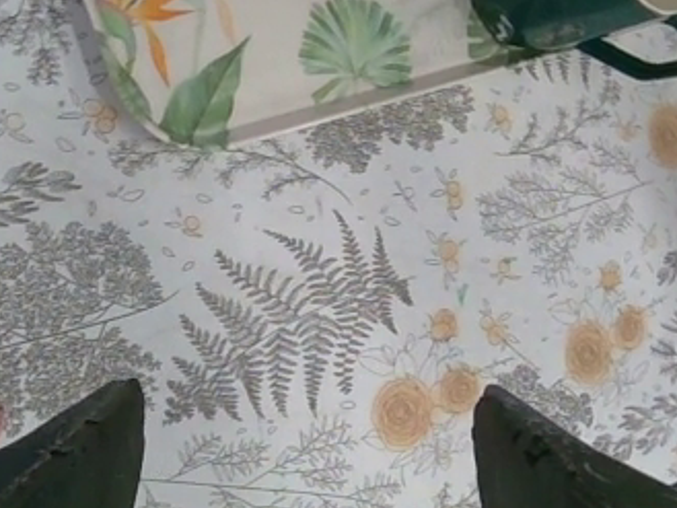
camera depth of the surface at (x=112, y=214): 38.1 cm
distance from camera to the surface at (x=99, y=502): 11.6 cm
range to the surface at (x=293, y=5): 43.2 cm
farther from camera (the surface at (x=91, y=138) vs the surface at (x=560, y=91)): the surface at (x=560, y=91)
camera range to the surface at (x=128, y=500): 13.5 cm
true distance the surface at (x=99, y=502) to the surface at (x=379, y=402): 33.6 cm
